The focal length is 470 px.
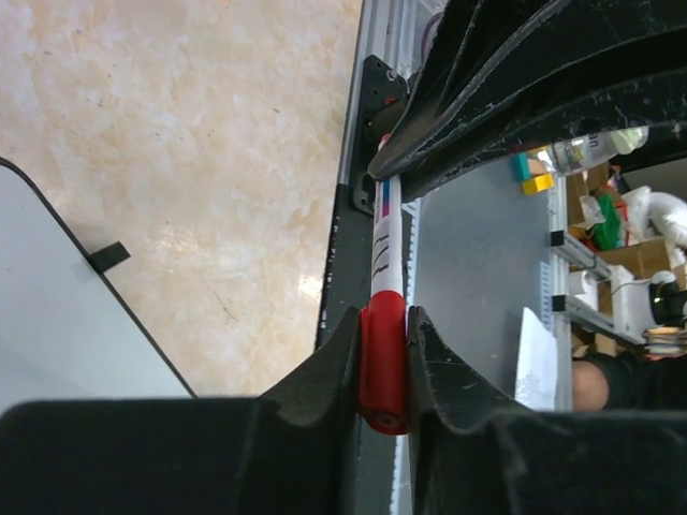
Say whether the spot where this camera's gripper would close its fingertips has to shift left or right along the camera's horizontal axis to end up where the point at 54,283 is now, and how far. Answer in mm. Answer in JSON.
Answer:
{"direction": "left", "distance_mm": 184}

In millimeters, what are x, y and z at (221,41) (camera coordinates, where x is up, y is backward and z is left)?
(192, -421, 107)

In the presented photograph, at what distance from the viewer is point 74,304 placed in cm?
29.4

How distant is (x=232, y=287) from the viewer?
0.392 metres

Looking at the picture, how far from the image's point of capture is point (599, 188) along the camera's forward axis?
262.2 centimetres

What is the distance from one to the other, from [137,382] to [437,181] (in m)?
0.243

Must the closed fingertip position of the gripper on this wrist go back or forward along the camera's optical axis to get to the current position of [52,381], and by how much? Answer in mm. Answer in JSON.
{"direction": "forward", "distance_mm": 144}

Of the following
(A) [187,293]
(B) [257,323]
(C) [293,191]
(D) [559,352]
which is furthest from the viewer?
(D) [559,352]

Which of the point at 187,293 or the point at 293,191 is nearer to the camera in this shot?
the point at 187,293

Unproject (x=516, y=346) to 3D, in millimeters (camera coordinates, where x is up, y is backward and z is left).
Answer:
(-137, -693, -268)

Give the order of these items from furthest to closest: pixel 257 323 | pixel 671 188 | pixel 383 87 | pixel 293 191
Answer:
pixel 671 188 > pixel 383 87 > pixel 293 191 > pixel 257 323

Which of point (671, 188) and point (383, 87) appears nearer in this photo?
point (383, 87)

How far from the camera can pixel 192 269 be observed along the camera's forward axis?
372 mm

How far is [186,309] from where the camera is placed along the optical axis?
1.192ft

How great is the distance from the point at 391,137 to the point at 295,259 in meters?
0.267

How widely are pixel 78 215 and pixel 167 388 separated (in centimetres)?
13.0

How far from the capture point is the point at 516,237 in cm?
74.7

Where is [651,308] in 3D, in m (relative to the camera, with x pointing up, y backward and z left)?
(-0.110, -0.938, -0.663)

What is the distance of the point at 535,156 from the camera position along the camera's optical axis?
2.637 ft

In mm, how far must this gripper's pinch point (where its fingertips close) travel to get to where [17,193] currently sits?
242

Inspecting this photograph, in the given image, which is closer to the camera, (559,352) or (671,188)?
(559,352)

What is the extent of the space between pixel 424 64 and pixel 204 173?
10.02 inches

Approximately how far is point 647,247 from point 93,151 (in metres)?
2.906

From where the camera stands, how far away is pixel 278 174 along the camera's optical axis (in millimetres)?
442

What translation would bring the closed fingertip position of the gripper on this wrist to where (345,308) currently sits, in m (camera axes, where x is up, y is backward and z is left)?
(-0.032, -0.323, 0.011)

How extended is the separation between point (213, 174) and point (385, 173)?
0.829ft

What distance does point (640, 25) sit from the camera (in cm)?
10.5
